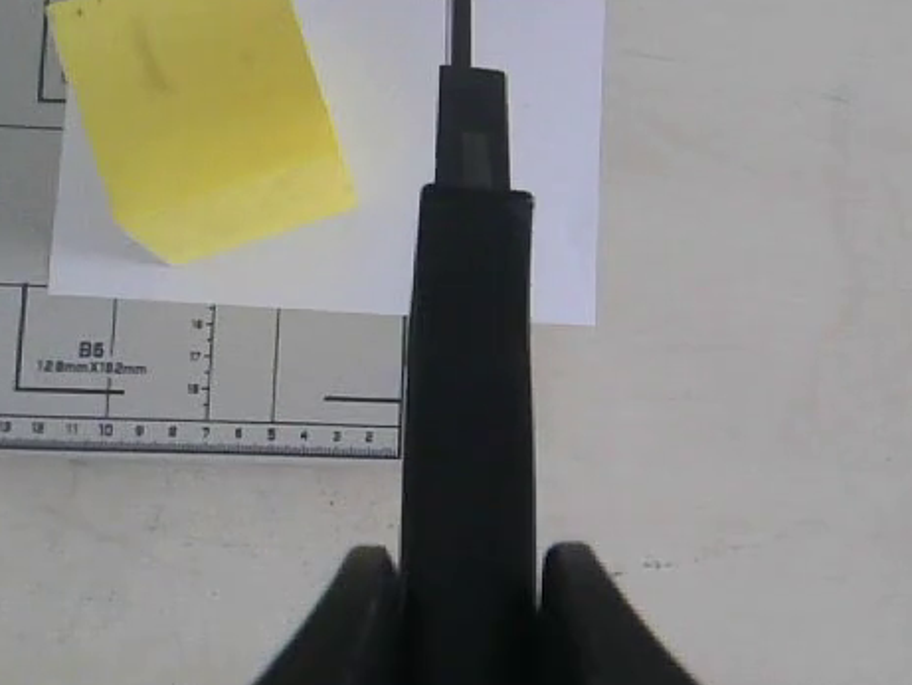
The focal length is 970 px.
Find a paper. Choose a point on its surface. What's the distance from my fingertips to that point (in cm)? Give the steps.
Where the fingertips would meet: pixel (465, 618), depth ≈ 12.0 cm
Paper: pixel (184, 60), depth ≈ 24.5 cm
Ahead = object depth - fingertip depth = 24.5 - 12.0 = 12.5 cm
Right of the fingertips ≈ -7.1 cm
Down from the fingertips ≈ -10.7 cm
Distance = √(ahead² + right² + down²) = √(12.5² + (-7.1)² + (-10.7)²) = 17.9 cm
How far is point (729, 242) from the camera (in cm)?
34.0
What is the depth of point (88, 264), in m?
0.299
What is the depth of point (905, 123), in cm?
34.5
